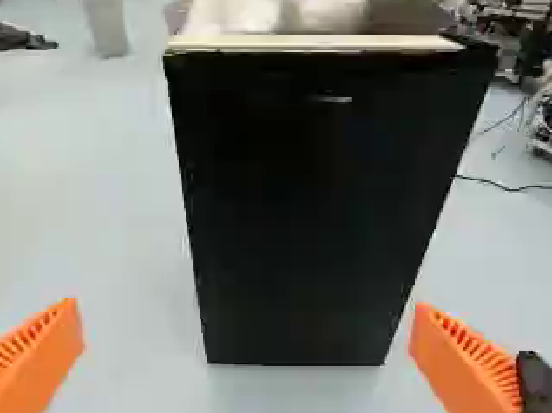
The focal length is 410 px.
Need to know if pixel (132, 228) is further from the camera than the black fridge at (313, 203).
yes
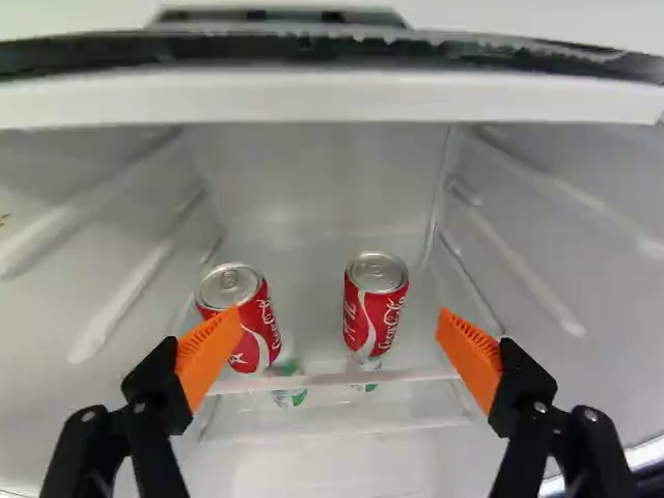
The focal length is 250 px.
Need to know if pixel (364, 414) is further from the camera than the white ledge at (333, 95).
yes
